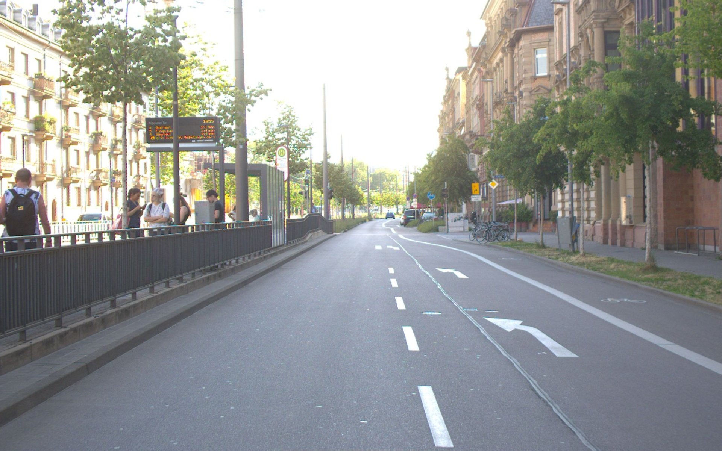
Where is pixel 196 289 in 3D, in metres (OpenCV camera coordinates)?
(-2.69, 1.13, 21.34)

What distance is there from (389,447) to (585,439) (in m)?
1.41

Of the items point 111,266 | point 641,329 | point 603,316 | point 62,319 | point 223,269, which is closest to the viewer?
point 62,319

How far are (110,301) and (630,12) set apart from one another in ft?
115

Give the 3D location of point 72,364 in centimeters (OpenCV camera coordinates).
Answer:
(-260, 129, 1167)

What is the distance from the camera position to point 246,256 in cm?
2973

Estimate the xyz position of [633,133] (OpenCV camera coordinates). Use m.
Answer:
(6.44, -2.03, 30.22)

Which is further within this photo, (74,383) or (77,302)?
(77,302)

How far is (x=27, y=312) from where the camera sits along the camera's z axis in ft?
38.3

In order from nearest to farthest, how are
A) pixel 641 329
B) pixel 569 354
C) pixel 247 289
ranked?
1. pixel 569 354
2. pixel 641 329
3. pixel 247 289

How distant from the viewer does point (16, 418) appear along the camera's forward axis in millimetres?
9086

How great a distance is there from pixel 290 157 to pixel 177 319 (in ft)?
109

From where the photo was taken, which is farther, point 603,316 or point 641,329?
point 603,316

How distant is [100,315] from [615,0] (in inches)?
1455

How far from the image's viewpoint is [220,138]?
29.1 m

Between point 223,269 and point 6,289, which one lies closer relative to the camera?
point 6,289

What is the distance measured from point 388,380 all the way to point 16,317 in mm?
3406

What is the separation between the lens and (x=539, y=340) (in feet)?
52.1

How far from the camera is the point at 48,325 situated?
12338 millimetres

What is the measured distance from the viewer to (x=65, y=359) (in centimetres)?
1213

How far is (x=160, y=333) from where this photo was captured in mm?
15135

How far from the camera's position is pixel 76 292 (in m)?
13.6

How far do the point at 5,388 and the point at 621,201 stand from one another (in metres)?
44.1
